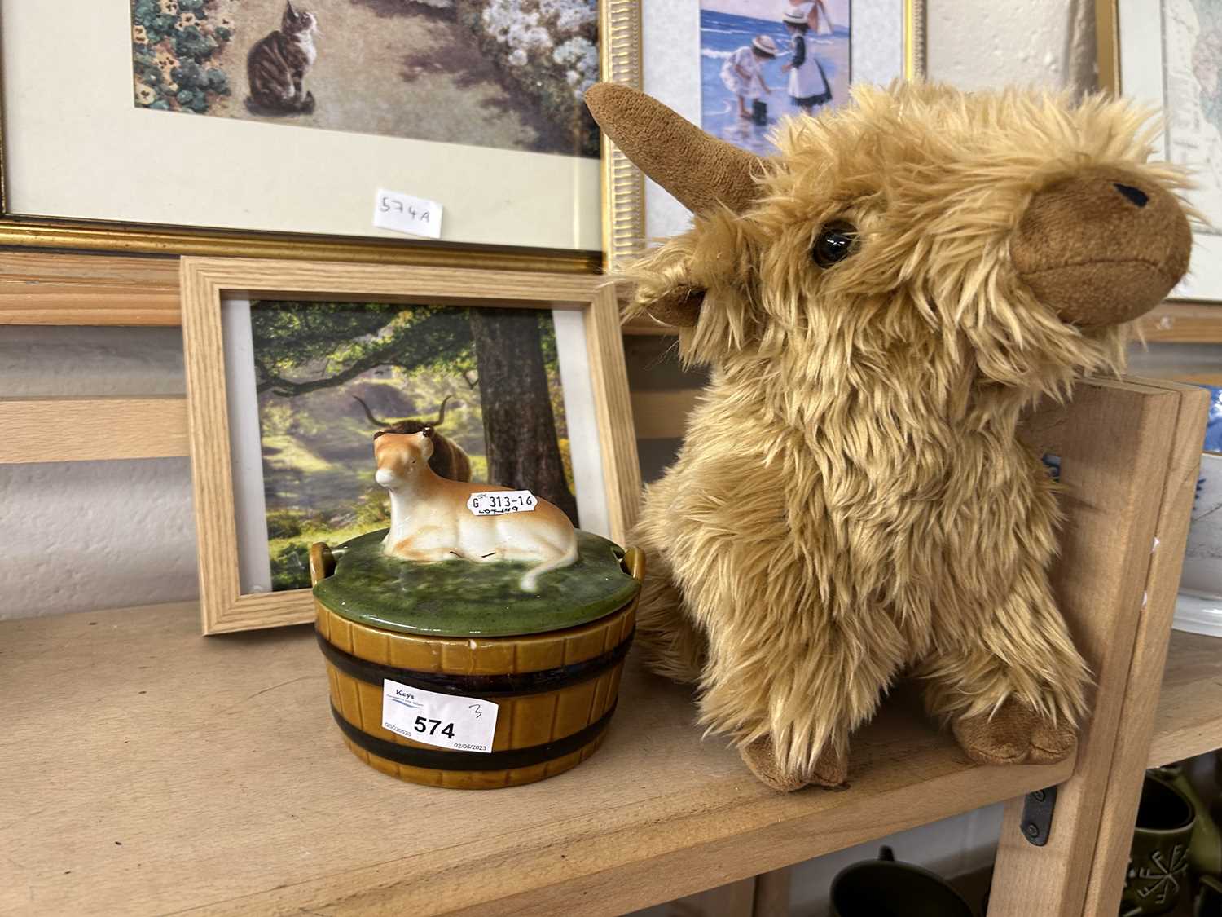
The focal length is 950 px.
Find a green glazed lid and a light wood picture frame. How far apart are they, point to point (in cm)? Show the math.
Green glazed lid: pixel (473, 592), depth ≈ 35.7 cm
Light wood picture frame: pixel (379, 291), depth ≈ 49.8 cm
Gap across the image ≈ 15.4 cm
Depth gap = 49.8 − 35.7 = 14.1 cm
Total distance = √(gap across the image² + depth gap²) = √(15.4² + 14.1²) = 20.9 cm
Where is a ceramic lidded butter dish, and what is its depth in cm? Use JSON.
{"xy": [472, 630], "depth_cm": 33.8}
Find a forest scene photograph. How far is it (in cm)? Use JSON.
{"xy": [405, 391], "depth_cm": 51.2}
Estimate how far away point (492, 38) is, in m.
0.54
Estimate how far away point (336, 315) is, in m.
0.50
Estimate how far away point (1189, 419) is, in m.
0.38
